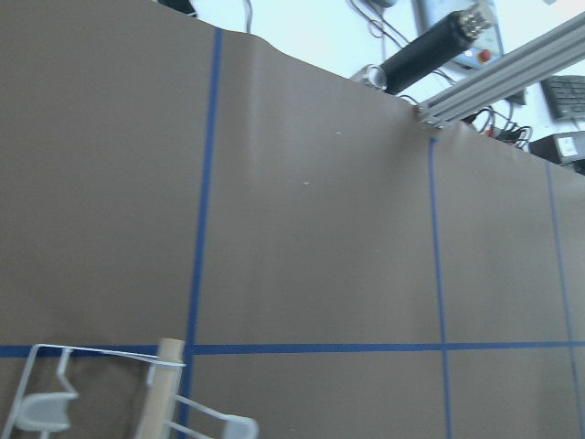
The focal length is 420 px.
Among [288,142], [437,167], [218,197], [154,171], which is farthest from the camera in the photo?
[437,167]

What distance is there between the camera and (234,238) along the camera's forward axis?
496 millimetres

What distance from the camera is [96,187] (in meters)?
0.426

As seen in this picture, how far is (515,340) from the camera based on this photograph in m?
0.749

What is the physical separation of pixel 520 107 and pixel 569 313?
58.9cm

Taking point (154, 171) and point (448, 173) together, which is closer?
point (154, 171)

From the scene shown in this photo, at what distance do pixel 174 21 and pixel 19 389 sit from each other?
424 mm

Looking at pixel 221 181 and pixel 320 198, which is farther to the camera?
pixel 320 198

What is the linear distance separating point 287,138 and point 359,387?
339mm

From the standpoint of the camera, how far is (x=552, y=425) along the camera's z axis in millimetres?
757

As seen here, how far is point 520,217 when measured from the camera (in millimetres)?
841

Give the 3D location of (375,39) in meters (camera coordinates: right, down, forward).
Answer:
(0.172, -0.377, 0.881)

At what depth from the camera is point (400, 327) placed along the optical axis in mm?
607

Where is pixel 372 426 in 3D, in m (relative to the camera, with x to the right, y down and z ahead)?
(0.103, 0.264, 0.545)

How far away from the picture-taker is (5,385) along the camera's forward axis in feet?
1.156

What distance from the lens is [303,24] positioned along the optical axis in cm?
78.1

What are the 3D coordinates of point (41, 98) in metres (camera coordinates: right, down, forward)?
(-0.247, -0.121, 0.416)

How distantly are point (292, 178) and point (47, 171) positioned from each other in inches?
11.10

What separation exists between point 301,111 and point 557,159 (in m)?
0.843

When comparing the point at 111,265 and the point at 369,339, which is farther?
the point at 369,339

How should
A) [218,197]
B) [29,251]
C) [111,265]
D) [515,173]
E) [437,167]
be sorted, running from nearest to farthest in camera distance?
[29,251], [111,265], [218,197], [437,167], [515,173]

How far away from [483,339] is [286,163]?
445mm

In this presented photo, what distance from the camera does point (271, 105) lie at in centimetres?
56.7
